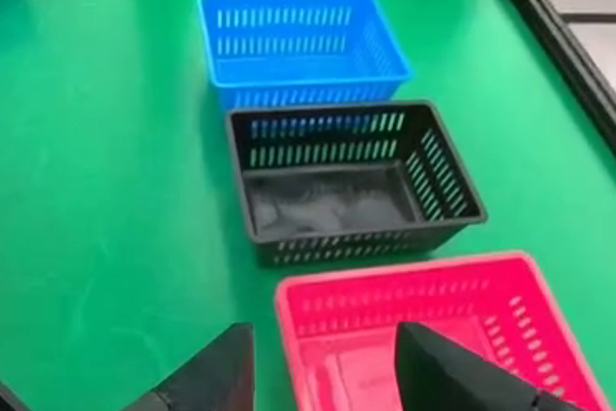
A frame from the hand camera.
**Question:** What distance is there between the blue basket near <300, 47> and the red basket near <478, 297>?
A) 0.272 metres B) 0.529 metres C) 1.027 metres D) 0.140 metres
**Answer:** A

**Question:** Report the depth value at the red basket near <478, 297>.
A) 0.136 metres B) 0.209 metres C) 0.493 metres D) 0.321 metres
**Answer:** D

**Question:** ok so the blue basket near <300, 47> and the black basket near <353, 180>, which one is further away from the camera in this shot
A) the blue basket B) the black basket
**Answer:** A

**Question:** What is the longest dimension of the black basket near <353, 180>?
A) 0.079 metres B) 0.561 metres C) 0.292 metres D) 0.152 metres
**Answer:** D

